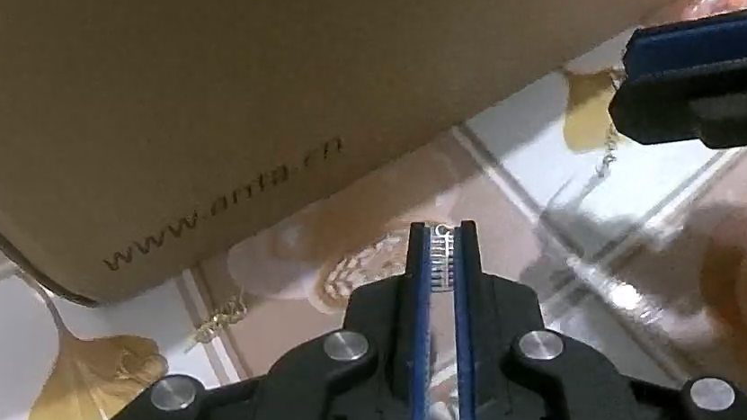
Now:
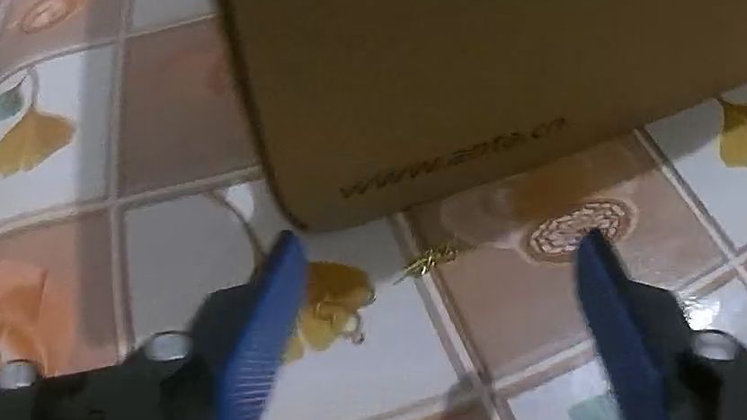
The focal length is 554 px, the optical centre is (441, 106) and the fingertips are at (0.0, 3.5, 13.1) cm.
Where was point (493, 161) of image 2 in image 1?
[271, 198]
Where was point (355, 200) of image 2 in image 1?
[125, 269]
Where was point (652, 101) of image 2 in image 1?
[460, 93]
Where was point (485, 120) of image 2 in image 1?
[235, 162]
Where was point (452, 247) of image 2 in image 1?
[238, 304]
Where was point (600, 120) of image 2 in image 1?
[390, 131]
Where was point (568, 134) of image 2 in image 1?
[355, 153]
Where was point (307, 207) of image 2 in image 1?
[82, 282]
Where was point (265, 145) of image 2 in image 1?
[1, 233]
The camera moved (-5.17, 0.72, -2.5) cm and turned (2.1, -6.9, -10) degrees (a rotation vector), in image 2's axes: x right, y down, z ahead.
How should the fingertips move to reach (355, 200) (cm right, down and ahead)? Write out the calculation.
Match in image 1: (125, 269)
Lens distortion: too large to triangulate
Depth by eye ≈ 16.3 cm
Right of the camera = (x − centre x) × depth ÷ focal length = (355 − 441) × 16.3 ÷ 554 = -2.5 cm
Down from the camera = (y − centre y) × depth ÷ focal length = (200 − 106) × 16.3 ÷ 554 = 2.8 cm
Offset = (right, down, depth) − fingertips = (-2.5, 2.8, 16.3) − (0.0, 3.5, 13.1) = (-2.5, -0.7, 3.2) cm
Is that point where the fingertips would close? no
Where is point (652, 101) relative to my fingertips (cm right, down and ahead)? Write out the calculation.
Match in image 1: (460, 93)
Lens distortion: too large to triangulate
Depth by eye ≈ 19.7 cm
Right of the camera ≈ 7.9 cm
Down from the camera ≈ -0.2 cm
Offset = (right, down, depth) − fingertips = (7.9, -0.2, 19.7) − (0.0, 3.5, 13.1) = (7.9, -3.7, 6.6) cm
Is that point where the fingertips would close? no
